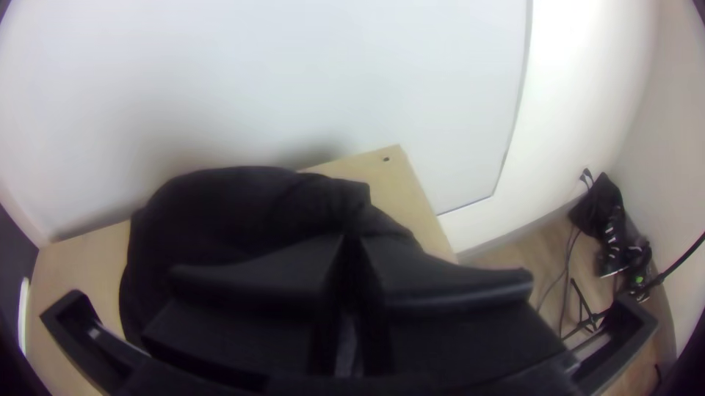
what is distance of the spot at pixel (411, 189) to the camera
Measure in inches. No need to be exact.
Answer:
9 in from the camera.
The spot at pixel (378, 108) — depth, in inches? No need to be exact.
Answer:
Looks like 15 in.
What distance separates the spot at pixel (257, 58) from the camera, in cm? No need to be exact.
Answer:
About 29 cm.
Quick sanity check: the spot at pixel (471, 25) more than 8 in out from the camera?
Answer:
yep
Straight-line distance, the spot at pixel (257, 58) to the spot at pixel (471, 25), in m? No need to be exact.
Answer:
Best guess: 0.31 m.
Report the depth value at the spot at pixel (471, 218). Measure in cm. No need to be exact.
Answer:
The spot at pixel (471, 218) sits about 69 cm away.
